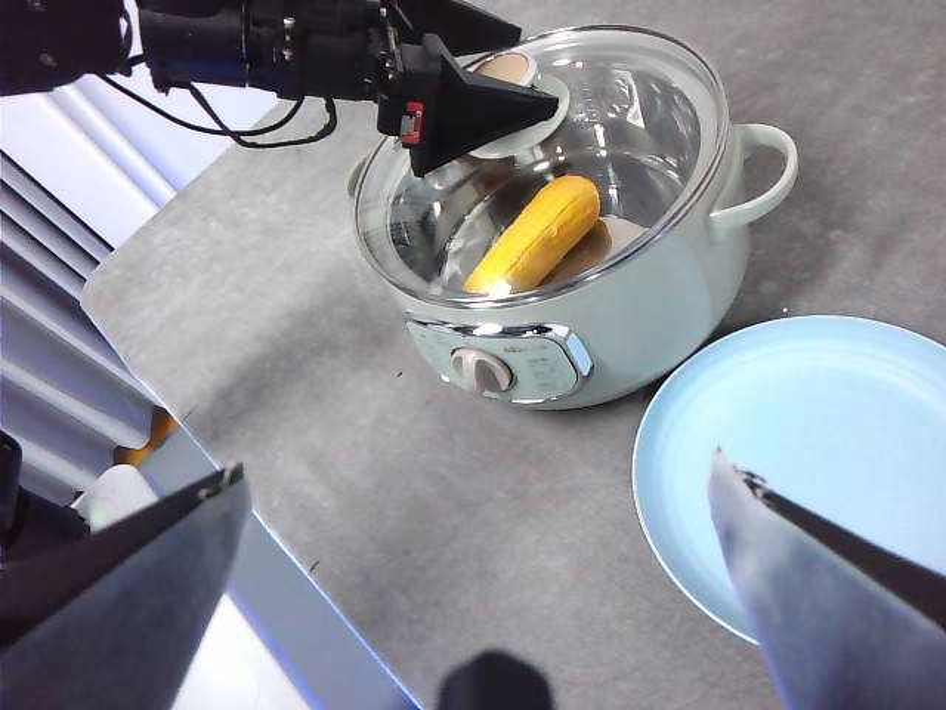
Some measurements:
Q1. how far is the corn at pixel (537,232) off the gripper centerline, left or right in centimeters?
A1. Right 3.7 centimeters

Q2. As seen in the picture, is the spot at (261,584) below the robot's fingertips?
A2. Yes

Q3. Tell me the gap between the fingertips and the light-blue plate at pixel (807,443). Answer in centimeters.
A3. About 32.1 centimeters

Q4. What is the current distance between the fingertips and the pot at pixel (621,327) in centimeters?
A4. About 26.4 centimeters

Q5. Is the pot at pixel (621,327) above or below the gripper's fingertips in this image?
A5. Above

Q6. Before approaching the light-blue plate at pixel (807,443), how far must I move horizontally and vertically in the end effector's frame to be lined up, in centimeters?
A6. Right 18.9 centimeters, then down 11.8 centimeters

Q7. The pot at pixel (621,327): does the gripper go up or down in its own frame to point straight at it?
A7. Down

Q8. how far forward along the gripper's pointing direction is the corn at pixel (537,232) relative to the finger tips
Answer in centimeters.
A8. About 33.6 centimeters

